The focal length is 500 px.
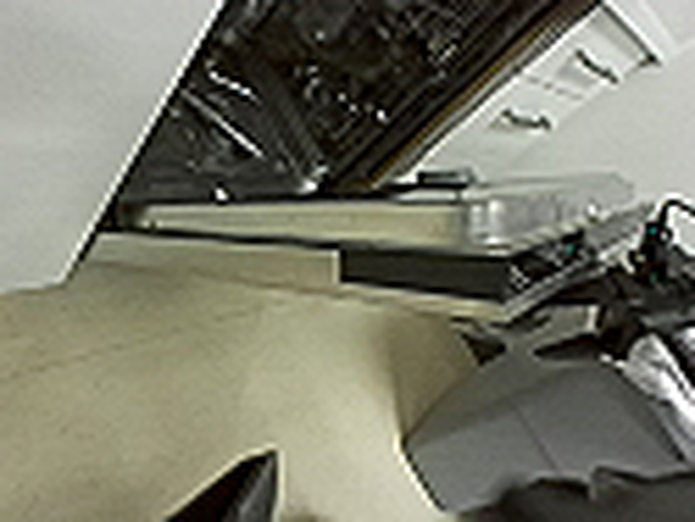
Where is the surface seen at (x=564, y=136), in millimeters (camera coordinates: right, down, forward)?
(584, -338, 1357)

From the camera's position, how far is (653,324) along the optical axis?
1.734 ft

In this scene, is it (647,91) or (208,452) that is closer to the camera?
(208,452)

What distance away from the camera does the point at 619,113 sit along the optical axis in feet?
4.09

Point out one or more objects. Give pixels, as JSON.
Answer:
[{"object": "dishwasher", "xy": [442, 213]}]

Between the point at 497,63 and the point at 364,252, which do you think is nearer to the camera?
the point at 364,252

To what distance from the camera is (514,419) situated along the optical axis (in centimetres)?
103.1

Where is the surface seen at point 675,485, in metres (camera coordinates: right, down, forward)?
(0.153, 0.105, 0.234)

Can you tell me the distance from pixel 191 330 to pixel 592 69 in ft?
3.33

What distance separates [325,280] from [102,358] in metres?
0.62

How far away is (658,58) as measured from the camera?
115.2 cm

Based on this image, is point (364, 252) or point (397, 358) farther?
point (397, 358)

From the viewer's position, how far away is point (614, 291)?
1.733 feet

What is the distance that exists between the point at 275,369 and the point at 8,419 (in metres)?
0.50

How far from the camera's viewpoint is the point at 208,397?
97.6 centimetres

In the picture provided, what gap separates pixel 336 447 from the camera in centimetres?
110.7

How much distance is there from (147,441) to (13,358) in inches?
9.89

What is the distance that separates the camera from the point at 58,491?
0.76 m
